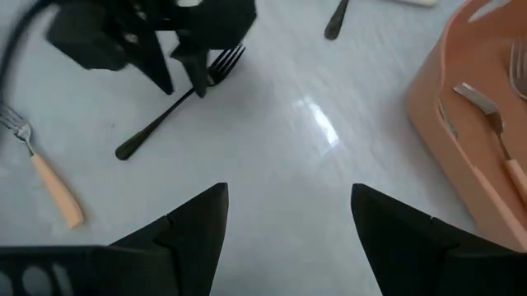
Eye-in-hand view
Is the left half of the image free of the rounded cream plastic handle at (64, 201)?
Answer: No
If an object sitting exactly at the photo's centre swapped places with the rounded cream plastic handle, which way would the rounded cream plastic handle move, right or left?
Answer: Right
